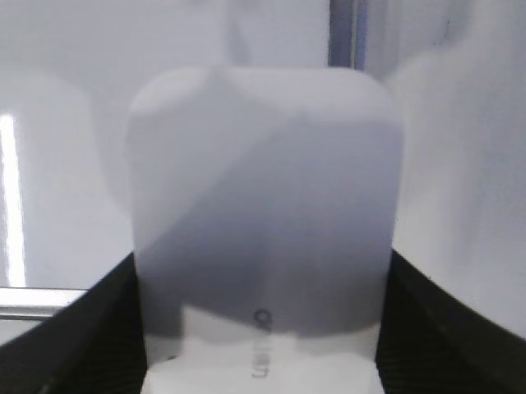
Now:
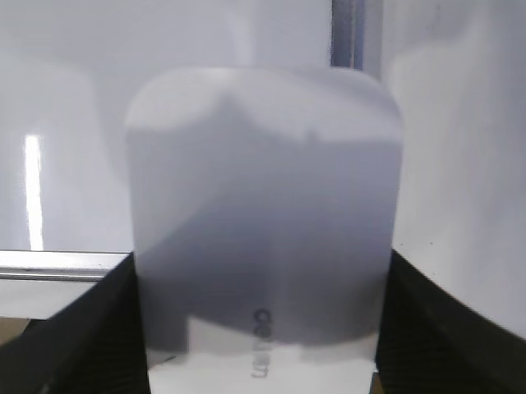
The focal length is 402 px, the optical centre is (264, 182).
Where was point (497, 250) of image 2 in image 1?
[500, 285]
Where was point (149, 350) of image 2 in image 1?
moved
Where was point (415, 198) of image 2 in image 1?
[414, 229]
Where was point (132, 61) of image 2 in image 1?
[99, 76]
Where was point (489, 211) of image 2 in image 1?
[493, 243]
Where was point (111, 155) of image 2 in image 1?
[77, 182]
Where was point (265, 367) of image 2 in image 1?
moved
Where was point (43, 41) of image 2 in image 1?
out of view
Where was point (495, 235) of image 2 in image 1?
[498, 268]
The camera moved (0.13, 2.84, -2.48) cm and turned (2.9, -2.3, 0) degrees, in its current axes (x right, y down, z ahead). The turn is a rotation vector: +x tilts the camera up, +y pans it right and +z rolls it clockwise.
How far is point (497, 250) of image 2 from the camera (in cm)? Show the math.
In image 1: (500, 285)
Lens distortion: small
Without the rotation = (500, 285) rotated by (-2.9, 2.3, 0) degrees = (526, 310)
Disparity in y = 310 - 250 = 60 px
Pixels from centre = 310 - 182 = 128 px
Depth = (focal length * move down - pixels from centre * move ahead) / disparity = (402 * 2.84 - 128 * (-2.48)) / 60 = (1141.68 - (-317.44)) / 60 = 1459.12 / 60 = 24.3 cm
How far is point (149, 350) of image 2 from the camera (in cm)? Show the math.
In image 1: it moved, so can't triangulate
Depth by eye ≈ 10.5 cm
